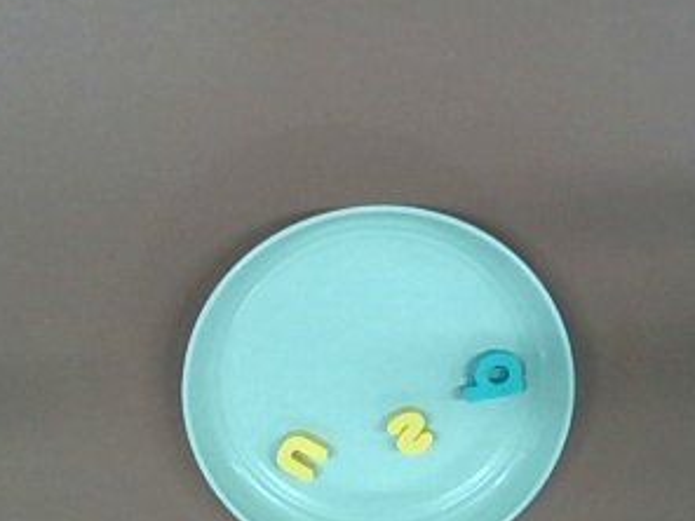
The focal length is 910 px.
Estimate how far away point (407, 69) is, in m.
0.443
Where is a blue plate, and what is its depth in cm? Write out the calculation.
Position in the image: (367, 315)
Opposite edges: (184, 389), (574, 389)
Size in the image = 574 - 184 = 390 px
Physical size ≈ 19.7 cm
Distance from the camera = focal length * physical size / size in the image = 910 * 19.7 / 390 = 46.0 cm
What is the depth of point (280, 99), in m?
0.445
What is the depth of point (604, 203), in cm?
46.1
